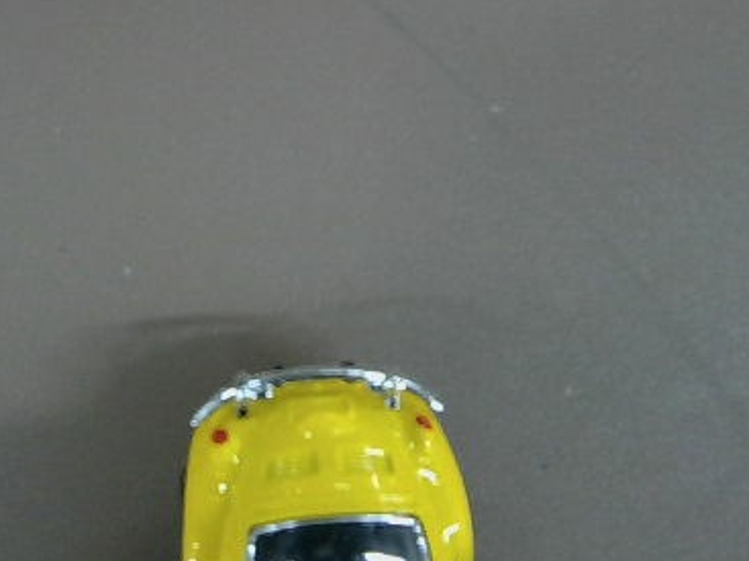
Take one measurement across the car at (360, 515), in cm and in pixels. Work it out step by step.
Real size ~ 4.6 cm
Edges: (184, 515), (470, 515)
Apparent size = 470 - 184 = 286 px
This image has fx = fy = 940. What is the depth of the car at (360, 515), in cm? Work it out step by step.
Distance from the camera = focal length * real size / apparent size = 940 * 4.6 / 286 = 15.1 cm
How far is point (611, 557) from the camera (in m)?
0.181
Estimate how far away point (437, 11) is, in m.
0.183
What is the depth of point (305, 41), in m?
0.181
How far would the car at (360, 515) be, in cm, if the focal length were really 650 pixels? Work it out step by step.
Distance from the camera = focal length * real size / apparent size = 650 * 4.6 / 286 = 10.5 cm
